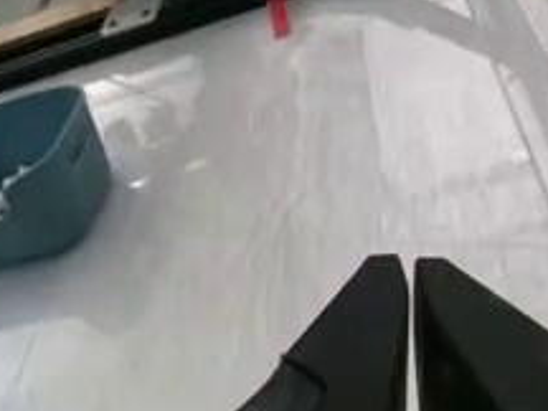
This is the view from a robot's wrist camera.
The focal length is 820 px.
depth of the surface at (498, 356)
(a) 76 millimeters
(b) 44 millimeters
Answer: a
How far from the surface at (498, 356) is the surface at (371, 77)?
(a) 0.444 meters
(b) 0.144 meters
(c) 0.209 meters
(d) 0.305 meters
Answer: a
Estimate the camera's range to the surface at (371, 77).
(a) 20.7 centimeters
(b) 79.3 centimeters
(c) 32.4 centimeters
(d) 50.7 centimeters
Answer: d
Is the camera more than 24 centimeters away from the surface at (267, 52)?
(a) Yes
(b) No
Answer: a
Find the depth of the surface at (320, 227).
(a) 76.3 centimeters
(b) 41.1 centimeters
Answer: b
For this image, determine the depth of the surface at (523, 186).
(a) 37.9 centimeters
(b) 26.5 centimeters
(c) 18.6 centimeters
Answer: a
